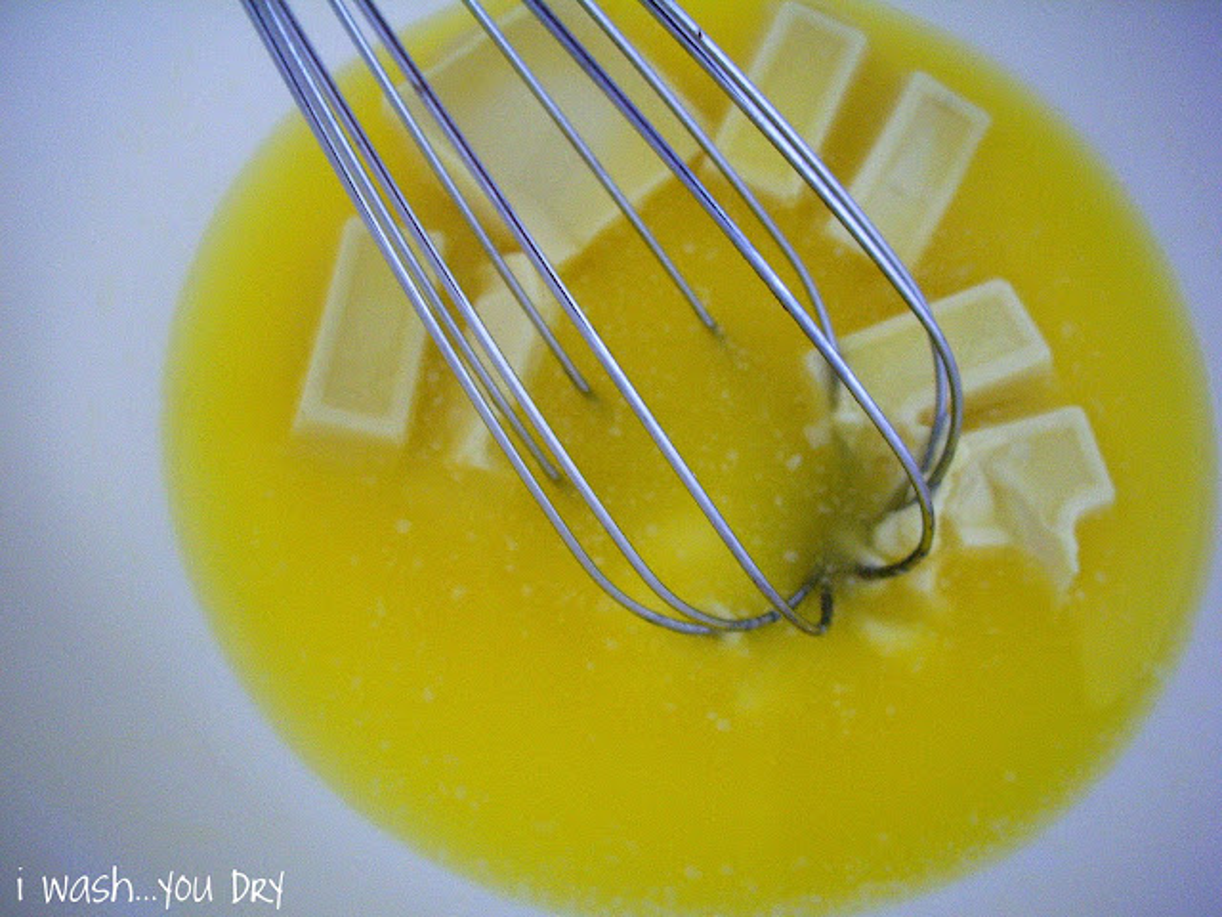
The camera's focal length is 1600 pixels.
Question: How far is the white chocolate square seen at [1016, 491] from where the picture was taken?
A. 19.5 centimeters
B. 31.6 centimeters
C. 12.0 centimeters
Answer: A.

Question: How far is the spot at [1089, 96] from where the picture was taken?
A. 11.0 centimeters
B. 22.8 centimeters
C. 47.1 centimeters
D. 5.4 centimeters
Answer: B.

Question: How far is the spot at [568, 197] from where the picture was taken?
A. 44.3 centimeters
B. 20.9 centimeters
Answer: B.

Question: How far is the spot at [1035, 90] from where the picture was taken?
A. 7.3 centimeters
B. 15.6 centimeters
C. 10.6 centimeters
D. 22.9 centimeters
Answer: D.

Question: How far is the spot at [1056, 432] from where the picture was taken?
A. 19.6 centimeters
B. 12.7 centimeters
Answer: A.

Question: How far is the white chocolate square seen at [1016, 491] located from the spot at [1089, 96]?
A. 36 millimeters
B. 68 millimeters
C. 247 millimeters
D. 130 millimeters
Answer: B.

